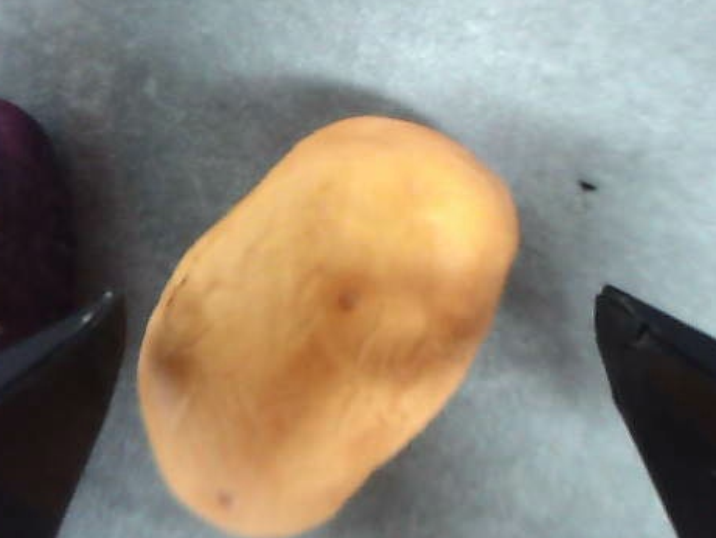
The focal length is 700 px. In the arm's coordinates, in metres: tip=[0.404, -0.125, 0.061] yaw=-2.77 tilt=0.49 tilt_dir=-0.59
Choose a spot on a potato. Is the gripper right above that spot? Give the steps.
Potato: at (328, 317)
Where the gripper would land: (362, 313)
Error right in the image ~ -0.003 m
Error up in the image ~ 0.001 m
Image right, in the arm's axes = (cos(yaw), sin(yaw)) = (cos(-2.77), sin(-2.77)) = (-0.932, -0.363)
Image up, in the arm's axes = (-sin(yaw), cos(yaw)) = (0.363, -0.932)
Move = error right * image right + error up * image up = -0.003 * (-0.932, -0.363) + 0.001 * (0.363, -0.932) = (0.003, 0.000) m
Target = tip + move = (0.404, -0.125) + (0.003, 0.000) = (0.407, -0.125) m
Length of the move = sqrt(0.003**2 + 0.000**2) = 0.003 m
Lined up (within 0.02 m)? 0.003 < 0.02, so yes
